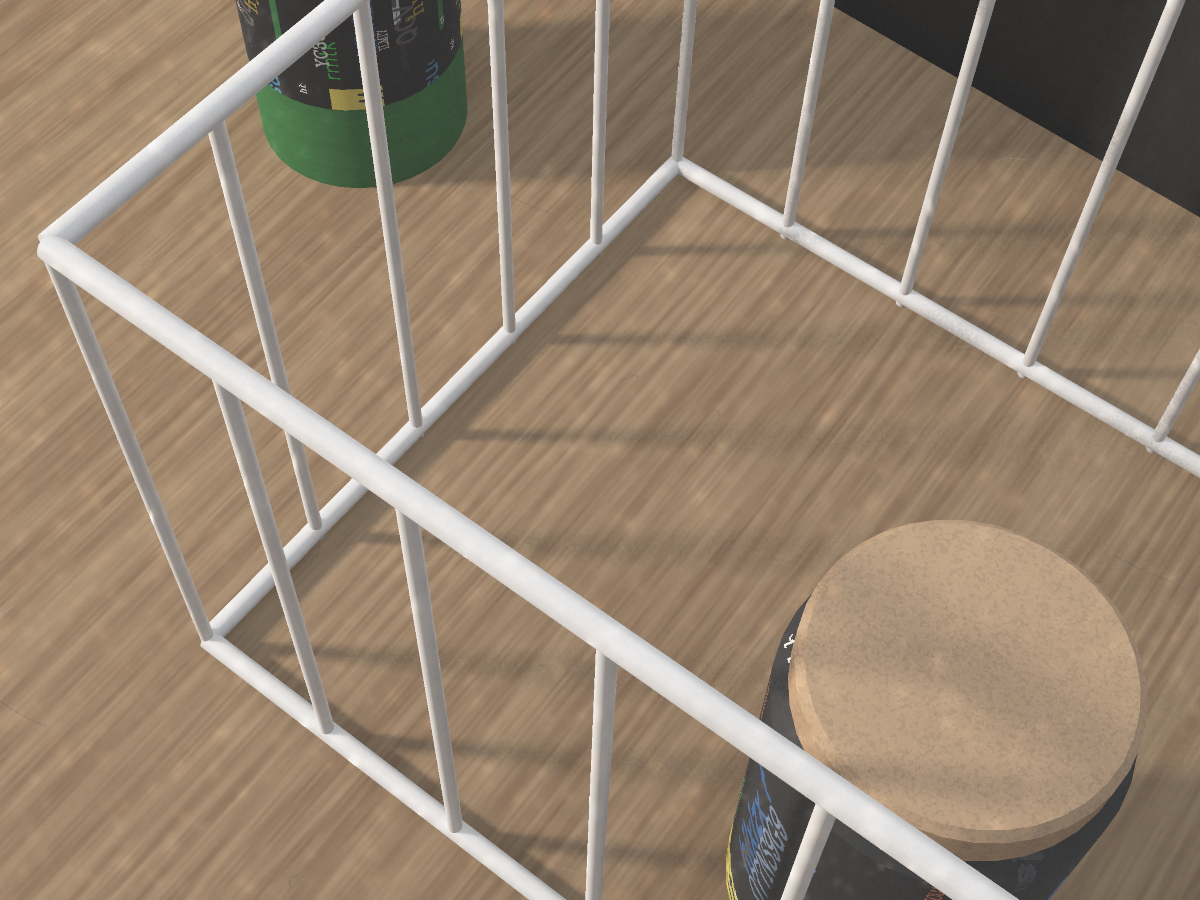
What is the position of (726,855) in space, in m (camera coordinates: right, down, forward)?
(0.036, 0.115, 0.479)

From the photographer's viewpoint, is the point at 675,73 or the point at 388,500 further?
the point at 675,73

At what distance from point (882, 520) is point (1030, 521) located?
1.86 inches

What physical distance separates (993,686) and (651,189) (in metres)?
0.292

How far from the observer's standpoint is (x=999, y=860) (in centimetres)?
34.9

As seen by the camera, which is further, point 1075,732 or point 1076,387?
point 1076,387

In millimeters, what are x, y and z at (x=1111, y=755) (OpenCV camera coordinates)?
(104, 62, 345)

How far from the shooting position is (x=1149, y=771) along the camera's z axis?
19.47 inches

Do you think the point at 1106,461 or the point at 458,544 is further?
the point at 1106,461

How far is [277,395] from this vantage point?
1.071ft

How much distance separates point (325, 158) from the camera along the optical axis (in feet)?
1.952

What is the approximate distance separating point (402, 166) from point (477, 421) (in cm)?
10.8

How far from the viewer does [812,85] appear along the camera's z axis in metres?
0.533

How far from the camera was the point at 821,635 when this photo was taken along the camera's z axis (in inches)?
14.10

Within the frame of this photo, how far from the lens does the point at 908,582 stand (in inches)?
14.39

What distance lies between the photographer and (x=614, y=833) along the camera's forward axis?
0.481 m

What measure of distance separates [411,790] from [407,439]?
0.389ft
